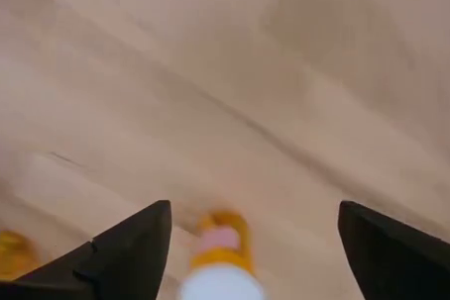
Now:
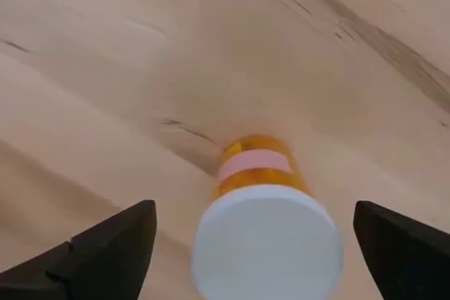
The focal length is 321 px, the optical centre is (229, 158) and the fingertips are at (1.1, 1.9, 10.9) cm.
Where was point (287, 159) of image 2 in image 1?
[240, 236]
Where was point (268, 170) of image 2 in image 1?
[226, 249]
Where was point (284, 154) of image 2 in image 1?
[239, 232]
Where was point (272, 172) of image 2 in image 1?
[228, 250]
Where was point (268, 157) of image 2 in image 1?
[228, 236]
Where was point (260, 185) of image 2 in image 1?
[219, 262]
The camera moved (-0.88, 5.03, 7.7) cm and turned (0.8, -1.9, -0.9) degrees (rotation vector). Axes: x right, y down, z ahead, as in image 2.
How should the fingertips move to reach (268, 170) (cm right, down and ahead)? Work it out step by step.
Match in image 1: (226, 249)
Lens distortion: small
With the camera's turn undone = (226, 249) rotated by (-0.8, 1.9, 0.9) degrees = (235, 254)
Disparity in y = 254 − 170 = 84 px
Pixels from centre = 254 − 158 = 96 px
Depth = (focal length × move down − pixels from centre × move ahead) ÷ disparity = (321 × 5.03 − 96 × 7.7) ÷ 84 = (1614.63 − 739.2) ÷ 84 = 875.43 ÷ 84 = 10.4 cm
Right of the camera = (x − centre x) × depth ÷ focal length = (268 − 229) × 10.4 ÷ 321 = 1.3 cm
Down from the camera = (y − centre y) × depth ÷ focal length = (170 − 158) × 10.4 ÷ 321 = 0.4 cm
Offset = (right, down, depth) − fingertips = (1.3, 0.4, 10.4) − (1.1, 1.9, 10.9) = (0.2, -1.5, -0.5) cm
Would the fingertips close on that exact spot? maybe
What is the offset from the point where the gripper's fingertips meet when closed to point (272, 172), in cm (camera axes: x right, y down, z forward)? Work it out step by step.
Match in image 1: (228, 250)
Lens distortion: small
With the camera's turn undone = (228, 250) rotated by (-0.8, 1.9, 0.9) degrees = (237, 255)
Disparity in y = 255 − 172 = 83 px
Pixels from centre = 255 − 158 = 97 px
Depth = (focal length × move down − pixels from centre × move ahead) ÷ disparity = (321 × 5.03 − 97 × 7.7) ÷ 83 = (1614.63 − 746.9) ÷ 83 = 867.73 ÷ 83 = 10.5 cm
Right of the camera = (x − centre x) × depth ÷ focal length = (272 − 229) × 10.5 ÷ 321 = 1.4 cm
Down from the camera = (y − centre y) × depth ÷ focal length = (172 − 158) × 10.5 ÷ 321 = 0.5 cm
Offset = (right, down, depth) − fingertips = (1.4, 0.5, 10.5) − (1.1, 1.9, 10.9) = (0.3, -1.4, -0.4) cm
Would the fingertips close on that exact spot? maybe
